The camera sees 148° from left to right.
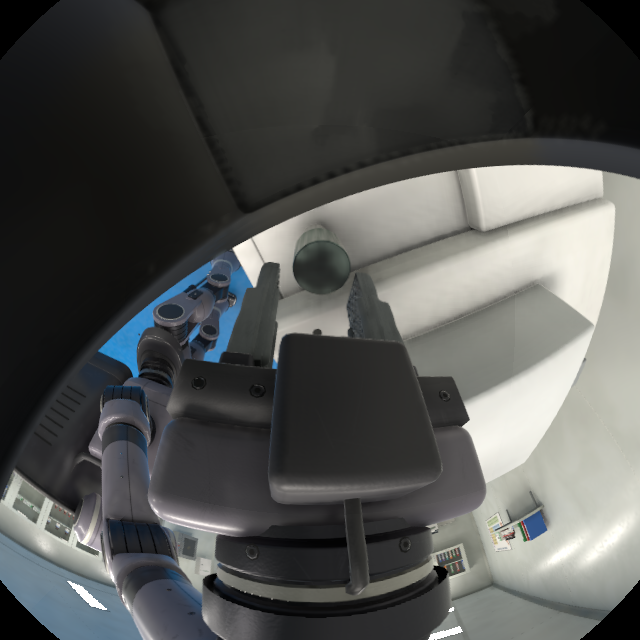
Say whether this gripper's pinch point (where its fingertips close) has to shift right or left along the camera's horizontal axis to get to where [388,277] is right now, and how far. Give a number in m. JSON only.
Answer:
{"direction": "right", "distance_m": 0.059}

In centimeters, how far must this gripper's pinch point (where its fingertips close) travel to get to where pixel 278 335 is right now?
7.2

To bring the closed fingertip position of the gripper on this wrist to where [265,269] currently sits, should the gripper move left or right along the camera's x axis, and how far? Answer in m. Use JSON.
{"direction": "left", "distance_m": 0.028}

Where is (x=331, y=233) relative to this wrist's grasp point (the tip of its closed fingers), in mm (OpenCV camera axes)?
(11, -38, 8)

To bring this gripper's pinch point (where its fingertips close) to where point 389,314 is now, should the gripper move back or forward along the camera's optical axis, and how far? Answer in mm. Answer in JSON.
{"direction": "back", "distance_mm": 36}

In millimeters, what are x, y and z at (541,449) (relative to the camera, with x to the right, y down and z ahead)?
(1487, 869, 1029)

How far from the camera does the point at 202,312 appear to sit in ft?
2.783

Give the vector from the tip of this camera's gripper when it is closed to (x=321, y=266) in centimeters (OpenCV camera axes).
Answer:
(0.4, -1.0, -1.2)

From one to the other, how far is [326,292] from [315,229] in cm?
4.8

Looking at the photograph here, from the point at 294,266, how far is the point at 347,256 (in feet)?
0.104

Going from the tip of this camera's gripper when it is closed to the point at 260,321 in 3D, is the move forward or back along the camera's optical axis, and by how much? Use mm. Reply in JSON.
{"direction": "back", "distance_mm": 53}

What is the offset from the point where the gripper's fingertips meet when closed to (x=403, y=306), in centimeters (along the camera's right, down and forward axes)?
(7.4, 1.0, 4.6)

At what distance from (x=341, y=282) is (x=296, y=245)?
41 millimetres

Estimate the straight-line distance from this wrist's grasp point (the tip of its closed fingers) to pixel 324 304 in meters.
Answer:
0.048

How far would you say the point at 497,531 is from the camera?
51.78 inches

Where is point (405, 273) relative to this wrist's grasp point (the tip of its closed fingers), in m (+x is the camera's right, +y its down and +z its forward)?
(0.073, -0.016, 0.036)

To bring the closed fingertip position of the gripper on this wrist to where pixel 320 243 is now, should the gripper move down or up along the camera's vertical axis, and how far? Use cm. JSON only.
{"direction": "up", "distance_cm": 2.2}

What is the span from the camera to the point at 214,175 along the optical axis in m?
0.065

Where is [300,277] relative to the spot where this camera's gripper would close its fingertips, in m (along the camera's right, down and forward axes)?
(-0.009, -0.004, -0.009)

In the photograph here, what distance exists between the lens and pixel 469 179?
0.173 metres
